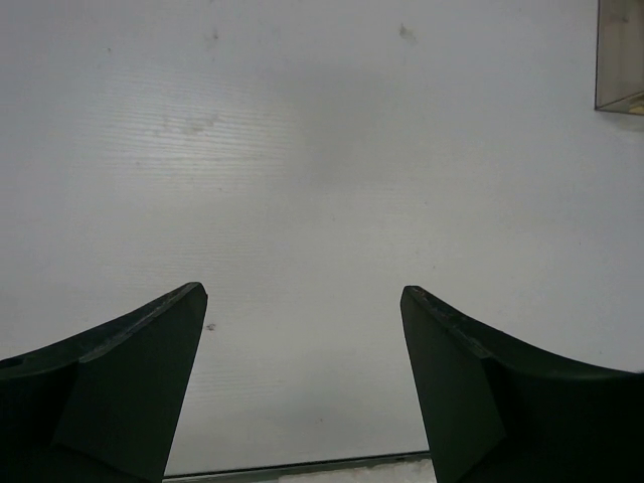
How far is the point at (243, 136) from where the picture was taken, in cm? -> The point at (243, 136) appears at a camera distance of 37.7 cm.
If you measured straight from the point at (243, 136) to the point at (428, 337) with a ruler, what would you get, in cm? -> Taking depth into account, the point at (243, 136) and the point at (428, 337) are 31.0 cm apart.
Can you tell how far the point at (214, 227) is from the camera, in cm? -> The point at (214, 227) lies at roughly 37.2 cm from the camera.
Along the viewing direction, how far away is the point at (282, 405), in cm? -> The distance between the lens and the point at (282, 405) is 38.2 cm.
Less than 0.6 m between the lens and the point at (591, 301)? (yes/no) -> yes
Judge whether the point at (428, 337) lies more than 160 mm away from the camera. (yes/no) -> no
